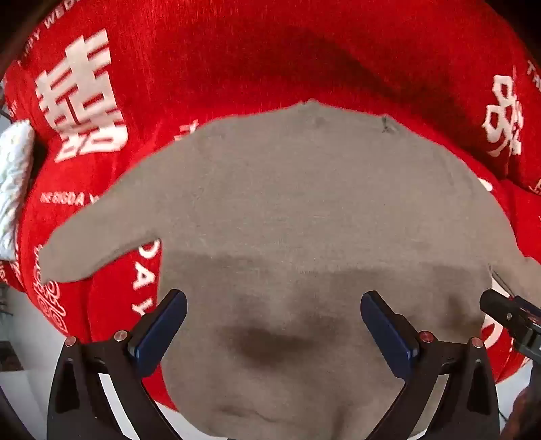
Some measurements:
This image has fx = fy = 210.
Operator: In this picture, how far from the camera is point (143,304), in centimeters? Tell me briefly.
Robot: Looks like 19.7 cm.
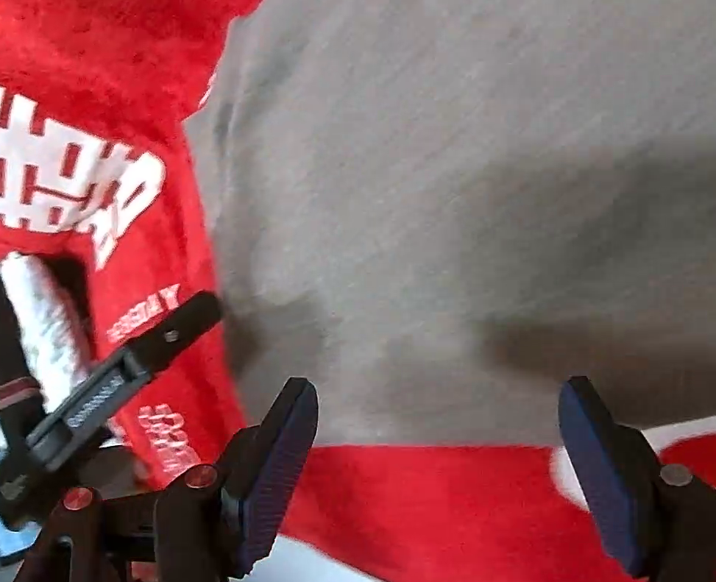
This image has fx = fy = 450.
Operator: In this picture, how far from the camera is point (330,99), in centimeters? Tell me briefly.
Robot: Looks like 18.9 cm.
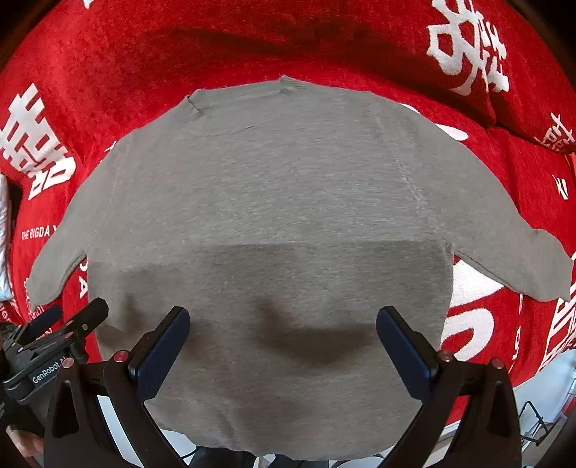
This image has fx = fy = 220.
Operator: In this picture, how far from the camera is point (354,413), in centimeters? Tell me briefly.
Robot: Looks like 15.0 cm.
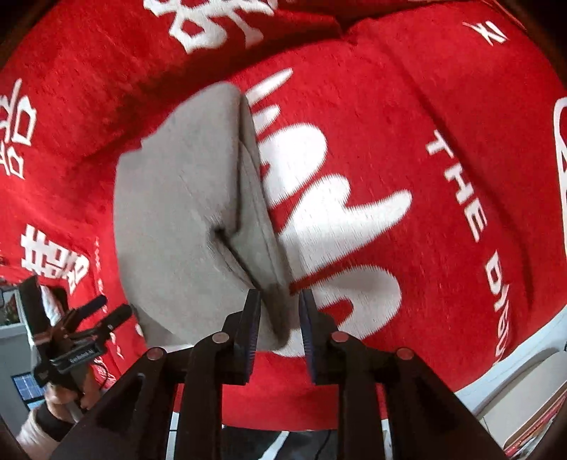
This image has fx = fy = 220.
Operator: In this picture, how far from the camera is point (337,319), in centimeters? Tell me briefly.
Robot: Looks like 16.3 cm.
